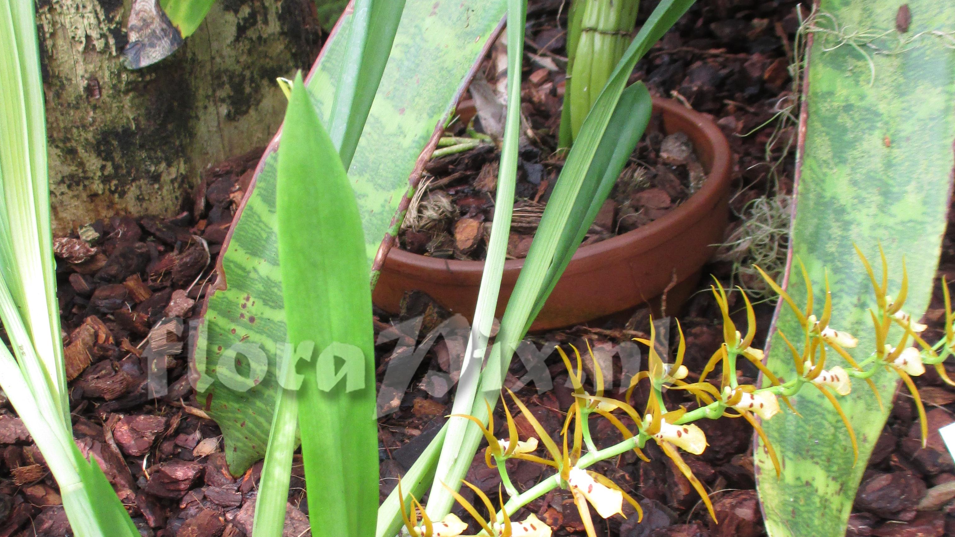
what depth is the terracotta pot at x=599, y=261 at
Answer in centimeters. 71.8
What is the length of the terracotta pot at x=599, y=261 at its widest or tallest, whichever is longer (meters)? 0.230
